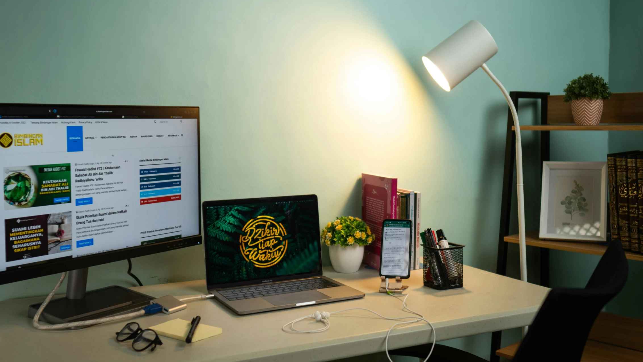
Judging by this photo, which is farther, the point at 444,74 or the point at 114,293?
the point at 444,74

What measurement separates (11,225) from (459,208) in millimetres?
1623

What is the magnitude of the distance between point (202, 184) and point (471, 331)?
0.90 metres

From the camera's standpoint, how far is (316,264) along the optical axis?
156cm

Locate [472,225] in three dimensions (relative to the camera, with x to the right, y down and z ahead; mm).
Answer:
(650, 192, 2159)

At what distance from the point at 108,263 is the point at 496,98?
5.46ft

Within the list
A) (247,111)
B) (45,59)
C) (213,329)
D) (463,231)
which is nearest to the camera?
(213,329)

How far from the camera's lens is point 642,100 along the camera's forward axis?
197 cm

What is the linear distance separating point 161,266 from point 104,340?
0.46 meters

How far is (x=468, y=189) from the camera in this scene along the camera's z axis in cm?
213

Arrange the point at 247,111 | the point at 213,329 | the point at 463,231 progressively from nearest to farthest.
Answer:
the point at 213,329, the point at 247,111, the point at 463,231

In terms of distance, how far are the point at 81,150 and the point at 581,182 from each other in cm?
183

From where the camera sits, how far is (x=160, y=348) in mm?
1042

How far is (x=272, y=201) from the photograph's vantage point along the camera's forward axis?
1510mm

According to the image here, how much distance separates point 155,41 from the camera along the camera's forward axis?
146 cm

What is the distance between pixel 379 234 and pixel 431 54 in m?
0.64

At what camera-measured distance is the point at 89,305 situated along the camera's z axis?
4.04 ft

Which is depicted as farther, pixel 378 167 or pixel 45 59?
pixel 378 167

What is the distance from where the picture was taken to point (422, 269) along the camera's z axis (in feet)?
5.59

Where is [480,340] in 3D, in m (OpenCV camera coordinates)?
(0.70, 0.70, 2.20)

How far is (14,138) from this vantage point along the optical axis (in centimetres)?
107

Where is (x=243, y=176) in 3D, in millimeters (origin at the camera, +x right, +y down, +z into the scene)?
(-256, -15, 1633)

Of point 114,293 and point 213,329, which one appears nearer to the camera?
point 213,329
